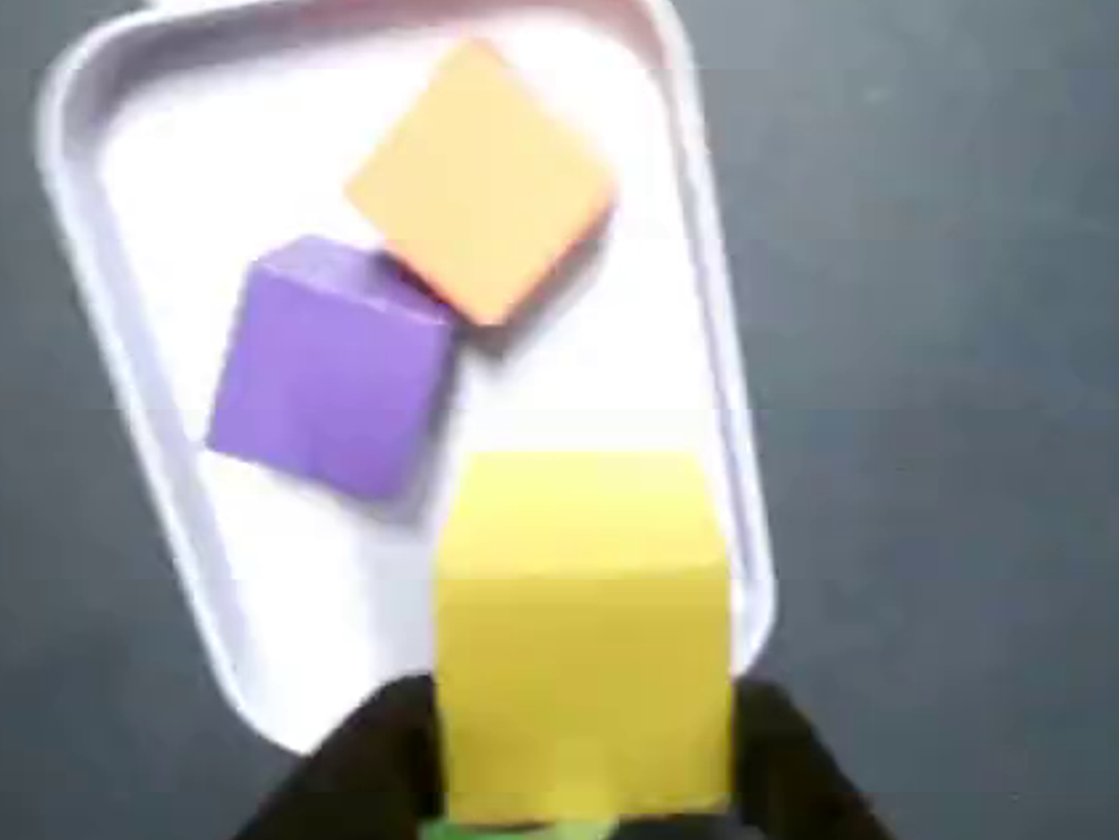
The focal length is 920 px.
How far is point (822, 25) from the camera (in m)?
0.126
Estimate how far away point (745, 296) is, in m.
0.136
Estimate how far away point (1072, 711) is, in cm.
15.2
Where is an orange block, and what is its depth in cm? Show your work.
Pixel: (485, 184)
Edge pixels: (408, 264), (548, 112)
Apparent size = √((548 - 408)² + (264 - 112)²) = 207 px
True size ≈ 2.6 cm
Distance = focal length · true size / apparent size = 920 · 2.6 / 207 = 11.6 cm
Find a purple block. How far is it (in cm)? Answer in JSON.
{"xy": [328, 362], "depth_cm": 11.7}
